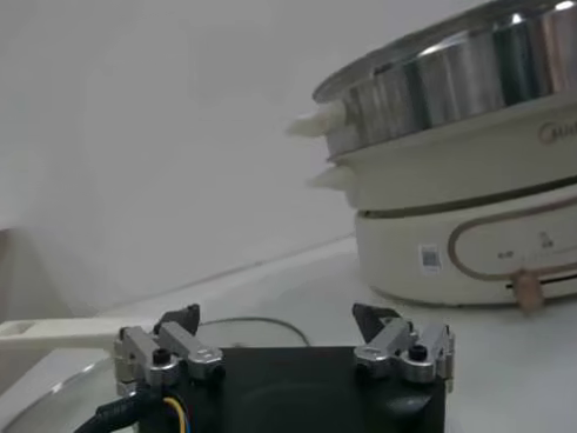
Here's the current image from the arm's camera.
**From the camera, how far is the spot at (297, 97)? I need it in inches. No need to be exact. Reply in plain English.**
The camera's distance to the spot at (297, 97) comes out to 28 in.

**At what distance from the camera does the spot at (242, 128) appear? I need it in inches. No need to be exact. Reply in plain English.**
From the viewpoint of this photo, the spot at (242, 128) is 27 in away.

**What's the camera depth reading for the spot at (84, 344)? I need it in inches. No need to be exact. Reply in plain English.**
Along the camera's viewing axis, the spot at (84, 344) is 12 in out.

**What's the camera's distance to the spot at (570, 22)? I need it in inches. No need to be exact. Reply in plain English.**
Looking through the camera, the spot at (570, 22) is about 11 in away.

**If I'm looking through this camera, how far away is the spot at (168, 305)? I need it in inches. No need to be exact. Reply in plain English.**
Seen from the camera, the spot at (168, 305) lies at a depth of 24 in.

